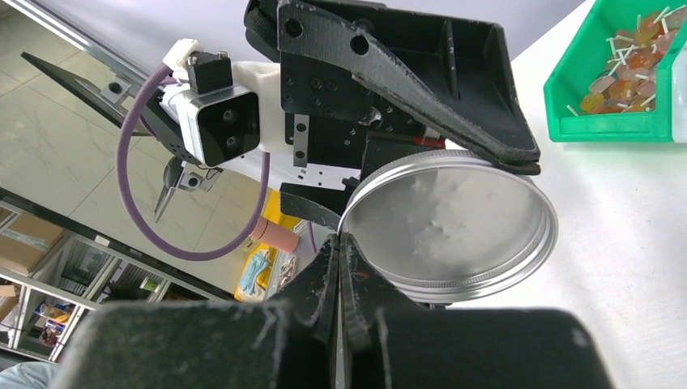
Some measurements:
Along the camera's viewing axis, point [420, 177] is thirteen centimetres out.
Point [578, 189] has a depth from the camera of thirty-eight centimetres.
distance from point [578, 189] to point [461, 186] is roughly thirty-three centimetres
Measured from the camera, point [309, 196] is twenty-two centimetres away.
The range from the camera to point [175, 281] is two hundred seventy-seven centimetres.
From the look of it, point [54, 309] is two hundred fifty-six centimetres from the camera.
Point [431, 141] appears at a camera distance of twenty-one centimetres.
Point [461, 186] is at a depth of thirteen centimetres.
